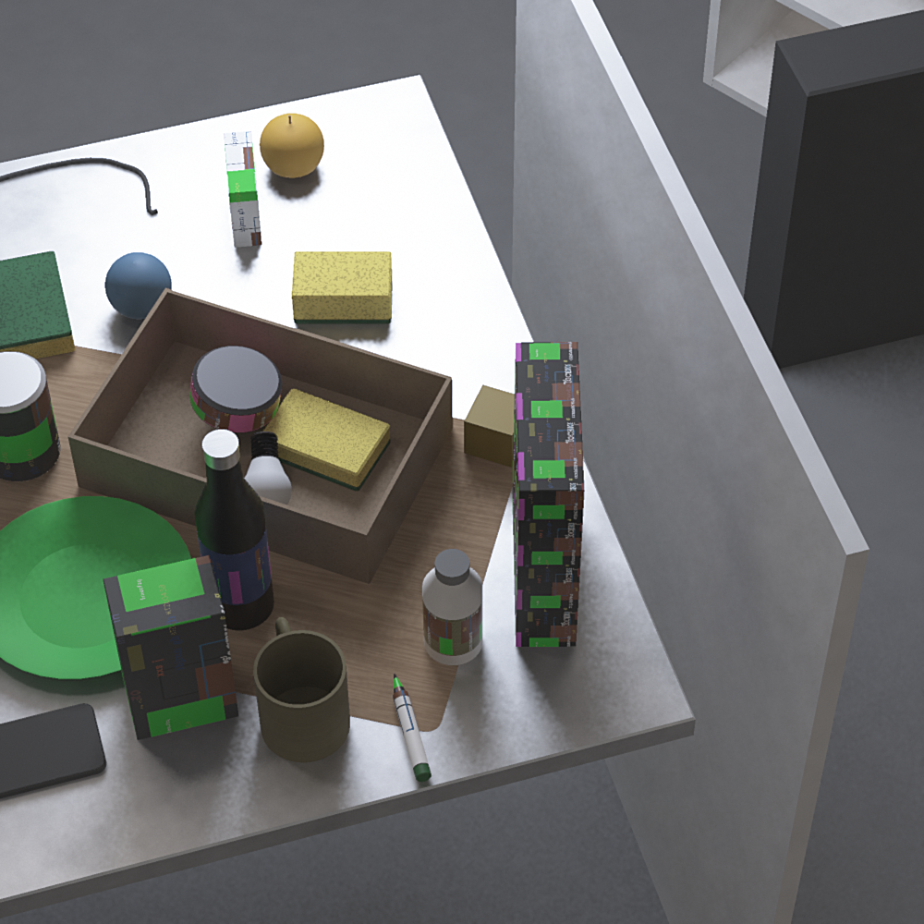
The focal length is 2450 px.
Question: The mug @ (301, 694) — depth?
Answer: I'd estimate 2.2 metres.

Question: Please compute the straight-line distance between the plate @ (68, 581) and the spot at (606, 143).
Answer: 0.7 metres or so.

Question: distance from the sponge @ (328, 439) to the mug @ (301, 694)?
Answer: Estimated: 0.3 metres.

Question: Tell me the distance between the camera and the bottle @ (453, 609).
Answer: Its depth is about 2.1 metres.

